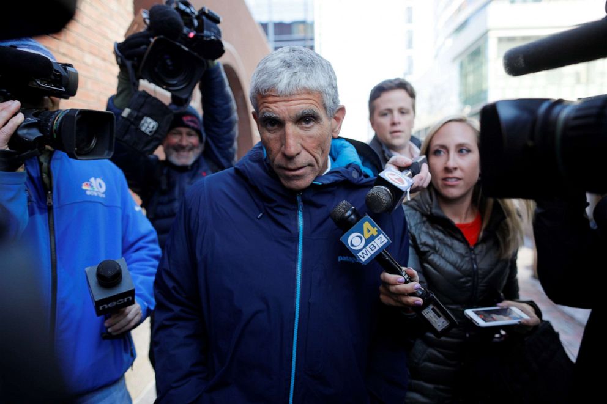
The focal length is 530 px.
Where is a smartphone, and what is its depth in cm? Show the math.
Position in the image: (495, 316)
Opposite edges: (465, 316), (528, 316)
Size in the image = 528 - 465 = 63 px
Actual size ~ 12.9 cm
Depth = focal length * actual size / size in the image = 530 * 12.9 / 63 = 108.5 cm
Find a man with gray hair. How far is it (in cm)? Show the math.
Position in the image: (279, 264)
Opposite edges: (265, 401), (304, 49)
Size in the image = sqrt((304 - 265)**2 + (401 - 49)**2) = 354 px
Actual size ~ 60.3 cm
Depth = focal length * actual size / size in the image = 530 * 60.3 / 354 = 90.3 cm
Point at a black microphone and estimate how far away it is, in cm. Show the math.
Position in the image: (391, 266)
Opposite edges: (337, 204), (448, 329)
Size in the image = sqrt((448 - 337)**2 + (329 - 204)**2) = 167 px
Actual size ~ 26.5 cm
Depth = focal length * actual size / size in the image = 530 * 26.5 / 167 = 84.1 cm
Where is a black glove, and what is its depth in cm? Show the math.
Position in the image: (134, 47)
Opposite edges: (118, 62), (150, 32)
Size in the image = sqrt((150 - 118)**2 + (62 - 32)**2) = 44 px
Actual size ~ 10.7 cm
Depth = focal length * actual size / size in the image = 530 * 10.7 / 44 = 128.9 cm
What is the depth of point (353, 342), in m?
0.89
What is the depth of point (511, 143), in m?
0.52
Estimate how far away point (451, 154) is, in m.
1.19
